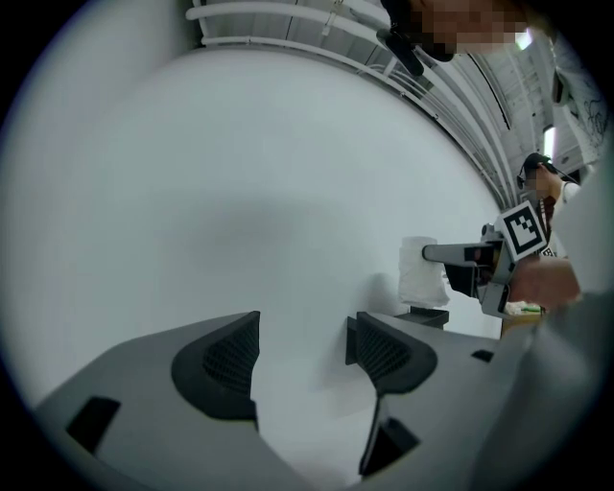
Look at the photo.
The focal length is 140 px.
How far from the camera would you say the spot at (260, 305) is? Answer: The depth is 20.1 centimeters.
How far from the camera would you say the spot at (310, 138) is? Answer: The depth is 30.3 centimeters.
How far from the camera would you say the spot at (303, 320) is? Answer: The depth is 21.4 centimeters.
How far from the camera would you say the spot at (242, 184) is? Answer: The depth is 23.1 centimeters.
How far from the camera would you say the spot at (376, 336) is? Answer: The depth is 6.6 centimeters.
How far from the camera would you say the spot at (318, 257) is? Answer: The depth is 24.3 centimeters.
